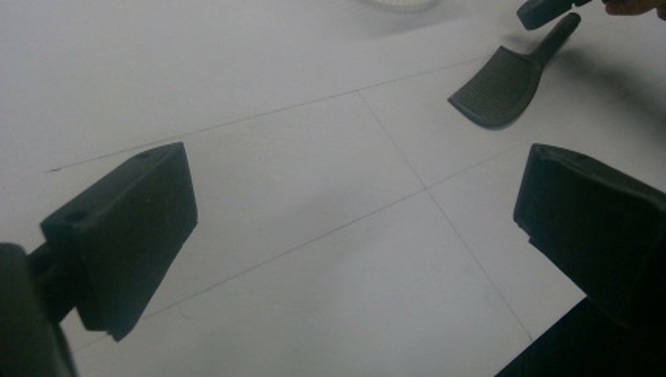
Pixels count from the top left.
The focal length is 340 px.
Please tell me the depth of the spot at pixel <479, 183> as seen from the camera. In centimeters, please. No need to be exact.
24

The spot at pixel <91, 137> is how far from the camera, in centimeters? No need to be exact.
19

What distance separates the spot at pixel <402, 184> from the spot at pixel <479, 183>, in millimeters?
61

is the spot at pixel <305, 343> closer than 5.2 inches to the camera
nope

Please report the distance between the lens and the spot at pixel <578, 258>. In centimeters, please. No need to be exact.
8

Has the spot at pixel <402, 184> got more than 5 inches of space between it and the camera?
yep

